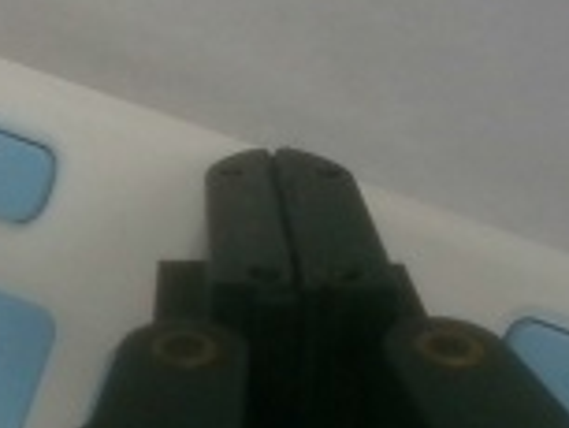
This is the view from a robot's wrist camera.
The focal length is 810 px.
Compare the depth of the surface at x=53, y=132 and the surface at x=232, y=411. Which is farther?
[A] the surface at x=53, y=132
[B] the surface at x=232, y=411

A

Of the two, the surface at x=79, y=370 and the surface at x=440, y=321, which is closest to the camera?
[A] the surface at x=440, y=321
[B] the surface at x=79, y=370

A

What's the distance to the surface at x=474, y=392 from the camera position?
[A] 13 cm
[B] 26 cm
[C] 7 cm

C

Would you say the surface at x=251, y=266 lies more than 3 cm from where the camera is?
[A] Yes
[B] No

A

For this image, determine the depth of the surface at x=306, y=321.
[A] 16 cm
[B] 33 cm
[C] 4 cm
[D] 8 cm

D

